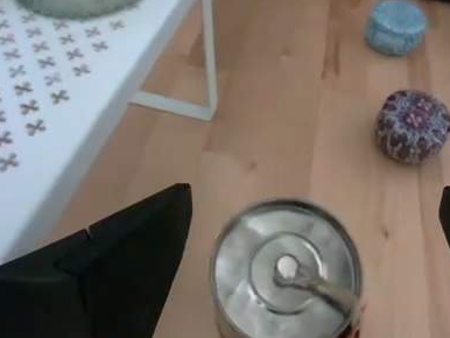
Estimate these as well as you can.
### Report the depth value at the dark patterned candle at pixel (x=414, y=119). Report lengths in cm.
Maybe 32.1 cm.

### how wide would u say the dark patterned candle at pixel (x=414, y=119) is
Report lengths in cm.
Something like 5.9 cm.

